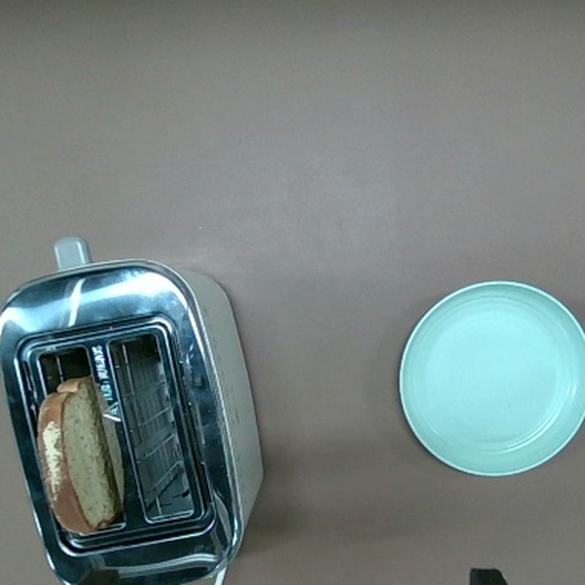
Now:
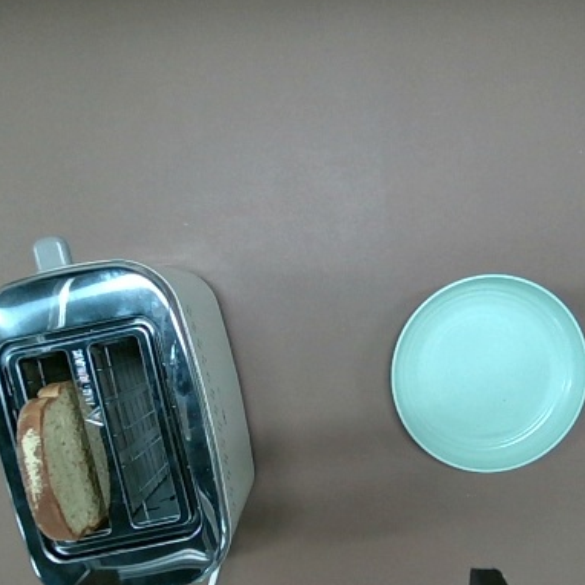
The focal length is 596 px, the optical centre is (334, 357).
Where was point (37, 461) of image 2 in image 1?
[57, 453]
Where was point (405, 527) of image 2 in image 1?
[410, 530]
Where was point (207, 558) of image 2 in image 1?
[215, 558]
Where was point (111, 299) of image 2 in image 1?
[131, 297]
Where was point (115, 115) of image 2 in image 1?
[133, 121]
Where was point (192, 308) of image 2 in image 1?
[208, 308]
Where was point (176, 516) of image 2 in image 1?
[190, 512]
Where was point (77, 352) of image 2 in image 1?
[96, 349]
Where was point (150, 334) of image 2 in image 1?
[169, 332]
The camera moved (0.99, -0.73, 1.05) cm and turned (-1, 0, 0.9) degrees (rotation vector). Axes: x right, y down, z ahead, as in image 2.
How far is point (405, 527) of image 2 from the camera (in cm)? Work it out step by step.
In image 1: (410, 530)
Lens distortion: small
Without the rotation = (410, 530) rotated by (1, 0, -0.9) degrees = (412, 518)
Parallax in y = 518 - 527 = -9 px, too small to triangulate
Estimated depth ≈ 62.8 cm
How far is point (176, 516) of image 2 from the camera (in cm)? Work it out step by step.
In image 1: (190, 512)
Lens distortion: small
Without the rotation = (190, 512) rotated by (1, 0, -0.9) degrees = (193, 503)
Parallax in x = 193 - 176 = 17 px
Pixels from centre = 193 - 334 = -141 px
Depth = (focal length · move right - pixels from centre · move ahead) / parallax = (596 · 0.99 - (-141) · 1.05) / 17 = (590.04 - (-148.05)) / 17 = 738.09 / 17 = 43.4 cm
